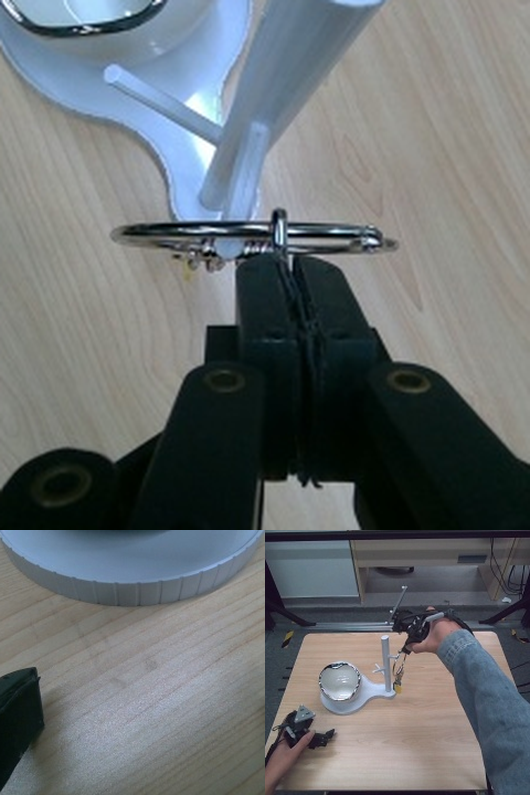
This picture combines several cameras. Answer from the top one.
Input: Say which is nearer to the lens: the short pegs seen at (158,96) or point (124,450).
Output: the short pegs seen at (158,96)
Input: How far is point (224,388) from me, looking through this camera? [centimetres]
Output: 7.3 centimetres
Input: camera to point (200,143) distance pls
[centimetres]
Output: 33.5 centimetres
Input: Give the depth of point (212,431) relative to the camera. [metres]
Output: 0.062 metres
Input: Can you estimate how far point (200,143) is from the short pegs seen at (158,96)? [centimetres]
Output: 15.4 centimetres
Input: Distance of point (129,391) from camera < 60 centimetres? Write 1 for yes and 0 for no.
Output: 1
